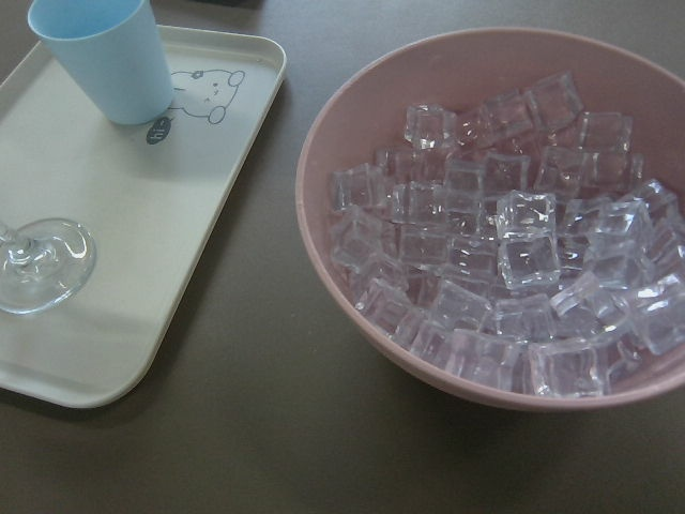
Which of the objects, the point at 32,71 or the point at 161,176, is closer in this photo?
the point at 161,176

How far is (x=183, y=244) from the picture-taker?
1.056 ft

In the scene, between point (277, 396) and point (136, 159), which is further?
point (136, 159)

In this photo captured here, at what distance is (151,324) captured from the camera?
0.968 ft

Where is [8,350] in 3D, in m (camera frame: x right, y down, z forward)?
(-0.197, 0.053, 0.292)

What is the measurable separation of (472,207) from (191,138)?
0.218m

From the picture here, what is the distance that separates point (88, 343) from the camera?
29.1 cm

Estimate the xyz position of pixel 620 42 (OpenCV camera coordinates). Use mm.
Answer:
(221, -173, 394)

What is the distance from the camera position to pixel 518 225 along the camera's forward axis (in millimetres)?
250

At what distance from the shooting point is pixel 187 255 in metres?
0.318

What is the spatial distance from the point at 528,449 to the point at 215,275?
201mm

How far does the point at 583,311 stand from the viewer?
0.220m

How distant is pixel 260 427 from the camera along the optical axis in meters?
0.262

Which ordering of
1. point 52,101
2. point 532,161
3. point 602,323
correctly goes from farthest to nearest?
point 52,101
point 532,161
point 602,323

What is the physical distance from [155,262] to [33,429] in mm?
113

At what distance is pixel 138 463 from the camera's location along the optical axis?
0.842 feet

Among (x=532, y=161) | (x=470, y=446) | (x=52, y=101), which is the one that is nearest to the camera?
(x=470, y=446)

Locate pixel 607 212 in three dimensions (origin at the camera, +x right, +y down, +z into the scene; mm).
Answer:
(131, -23, 246)

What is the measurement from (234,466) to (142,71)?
0.869 ft

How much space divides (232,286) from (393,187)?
11.5 centimetres

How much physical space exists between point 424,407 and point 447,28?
314 millimetres

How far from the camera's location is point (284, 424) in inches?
10.32

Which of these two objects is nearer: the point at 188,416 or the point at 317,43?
the point at 188,416
